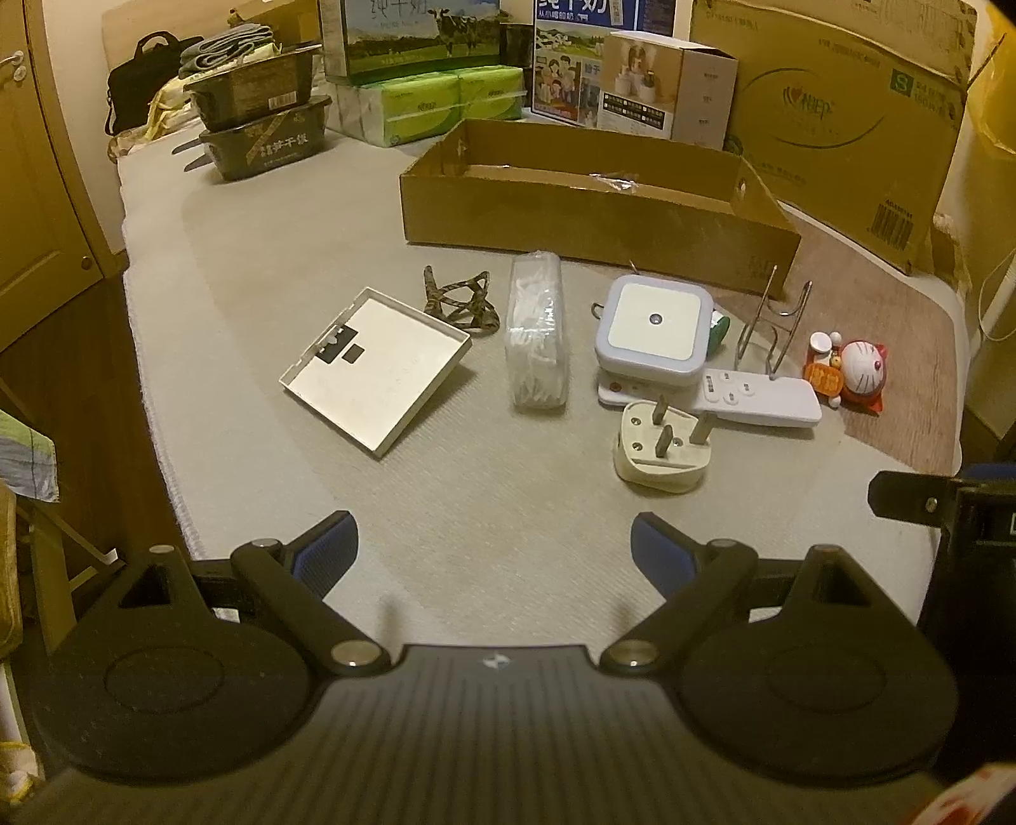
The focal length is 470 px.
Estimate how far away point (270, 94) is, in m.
0.503
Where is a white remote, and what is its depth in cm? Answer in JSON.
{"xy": [755, 396], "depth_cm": 25.8}
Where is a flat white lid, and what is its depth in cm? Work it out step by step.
Pixel: (375, 368)
Endpoints: (327, 422), (419, 310)
Span in pixels = sqrt((419 - 327)^2 + (422 - 310)^2) = 145 px
Real span ≈ 8.8 cm
Depth = focal length * real span / span in pixels = 470 * 8.8 / 145 = 28.5 cm
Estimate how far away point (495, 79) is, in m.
0.623
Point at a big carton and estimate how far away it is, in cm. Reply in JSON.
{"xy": [837, 107], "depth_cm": 38.3}
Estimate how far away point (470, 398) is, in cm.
27.7
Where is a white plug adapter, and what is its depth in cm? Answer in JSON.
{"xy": [664, 450], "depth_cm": 22.4}
